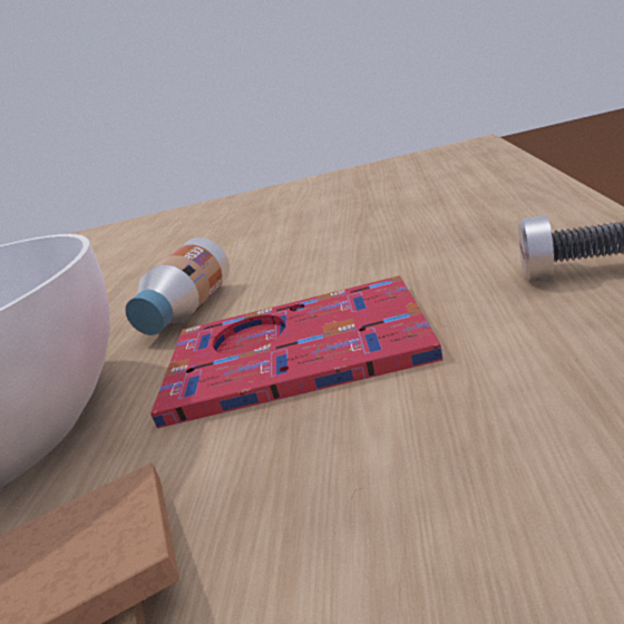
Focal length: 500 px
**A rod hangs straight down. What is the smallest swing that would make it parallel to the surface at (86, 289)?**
5 degrees

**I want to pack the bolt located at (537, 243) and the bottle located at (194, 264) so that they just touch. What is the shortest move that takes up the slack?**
0.223 m

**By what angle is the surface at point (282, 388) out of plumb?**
1 degree

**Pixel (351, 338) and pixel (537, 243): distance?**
0.119 m

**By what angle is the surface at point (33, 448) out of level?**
49 degrees

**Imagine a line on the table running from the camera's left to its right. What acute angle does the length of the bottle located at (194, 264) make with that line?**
73 degrees

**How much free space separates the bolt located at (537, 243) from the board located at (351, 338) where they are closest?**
0.066 m

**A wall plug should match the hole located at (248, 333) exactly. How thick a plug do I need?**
0.047 m

